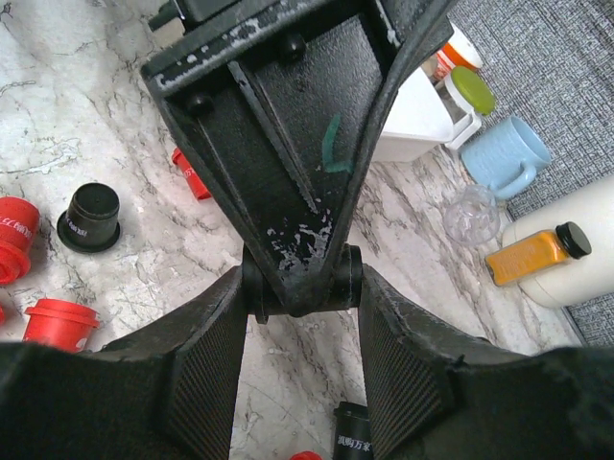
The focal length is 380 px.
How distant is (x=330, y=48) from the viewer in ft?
0.325

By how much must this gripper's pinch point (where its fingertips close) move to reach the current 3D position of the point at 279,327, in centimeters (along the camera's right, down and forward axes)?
(-1.7, 5.7, 14.7)

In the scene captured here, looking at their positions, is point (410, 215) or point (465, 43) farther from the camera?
point (465, 43)

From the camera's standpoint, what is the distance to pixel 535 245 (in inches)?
17.40

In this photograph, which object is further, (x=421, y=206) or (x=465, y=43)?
(x=465, y=43)

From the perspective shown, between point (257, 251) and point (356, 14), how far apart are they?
0.232 feet

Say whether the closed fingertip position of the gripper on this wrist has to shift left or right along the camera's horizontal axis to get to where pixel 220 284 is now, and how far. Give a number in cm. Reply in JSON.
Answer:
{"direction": "left", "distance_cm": 2.2}

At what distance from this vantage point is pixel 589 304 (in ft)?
1.902

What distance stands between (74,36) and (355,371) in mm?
370

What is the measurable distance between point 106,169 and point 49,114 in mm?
57

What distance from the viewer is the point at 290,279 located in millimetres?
119

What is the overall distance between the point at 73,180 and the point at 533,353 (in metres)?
0.523

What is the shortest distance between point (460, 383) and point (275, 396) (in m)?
0.245

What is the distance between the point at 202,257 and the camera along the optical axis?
28.9 cm

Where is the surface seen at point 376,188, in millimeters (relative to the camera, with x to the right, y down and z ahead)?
(80, -52, 446)

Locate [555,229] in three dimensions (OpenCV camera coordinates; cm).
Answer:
(28.7, -0.3, 43.4)

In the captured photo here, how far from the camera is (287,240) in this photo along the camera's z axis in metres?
0.115

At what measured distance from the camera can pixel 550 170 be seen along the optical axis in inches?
23.82

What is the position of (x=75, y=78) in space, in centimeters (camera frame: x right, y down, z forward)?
(-18.8, -12.4, 30.0)

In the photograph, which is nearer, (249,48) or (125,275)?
(249,48)

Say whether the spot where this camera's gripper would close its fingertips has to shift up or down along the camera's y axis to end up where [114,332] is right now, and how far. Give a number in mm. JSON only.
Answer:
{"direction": "down", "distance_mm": 45}

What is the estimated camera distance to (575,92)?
567 mm

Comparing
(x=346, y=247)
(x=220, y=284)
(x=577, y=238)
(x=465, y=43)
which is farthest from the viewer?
(x=465, y=43)

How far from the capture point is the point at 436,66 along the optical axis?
0.595 metres

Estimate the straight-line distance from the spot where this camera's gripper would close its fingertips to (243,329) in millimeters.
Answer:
31

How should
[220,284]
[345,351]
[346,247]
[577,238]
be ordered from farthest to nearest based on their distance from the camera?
[577,238] → [345,351] → [346,247] → [220,284]

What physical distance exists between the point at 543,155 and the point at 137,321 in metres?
0.574
